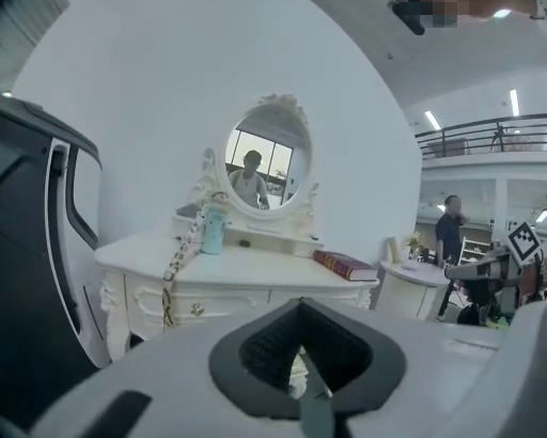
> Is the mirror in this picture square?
No, it's oval.
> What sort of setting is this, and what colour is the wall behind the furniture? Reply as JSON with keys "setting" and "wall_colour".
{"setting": "large indoor hall with an upper balcony", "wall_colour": "white"}
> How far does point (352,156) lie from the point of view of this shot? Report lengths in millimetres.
981
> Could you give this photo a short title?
White vanity in a bright hall
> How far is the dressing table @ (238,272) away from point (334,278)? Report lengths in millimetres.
340
